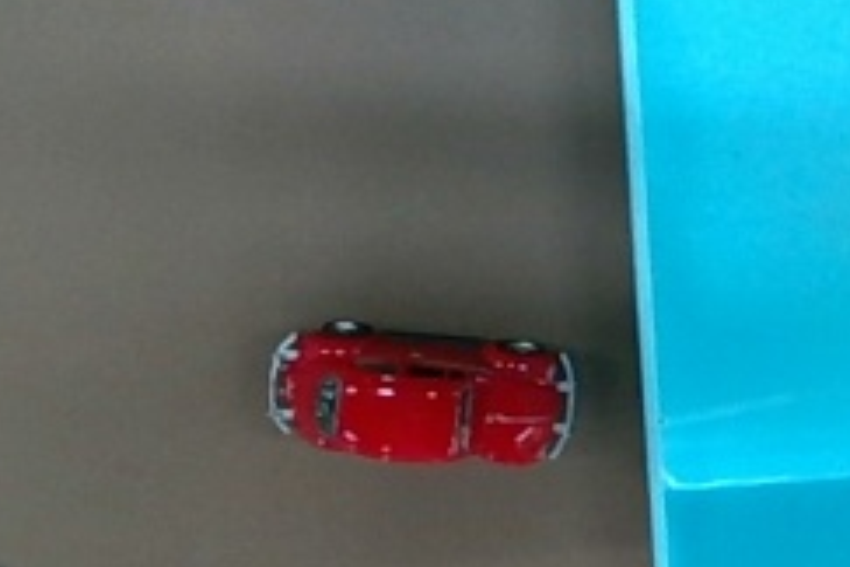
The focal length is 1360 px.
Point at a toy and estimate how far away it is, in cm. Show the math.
Pixel: (358, 390)
Edge pixels: (272, 379), (571, 414)
Size in the image = sqrt((571 - 272)^2 + (414 - 379)^2) = 301 px
Actual size ≈ 11.4 cm
Depth = focal length * actual size / size in the image = 1360 * 11.4 / 301 = 51.5 cm
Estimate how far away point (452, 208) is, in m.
0.523
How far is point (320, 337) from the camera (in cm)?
51.6
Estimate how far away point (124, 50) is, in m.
0.510
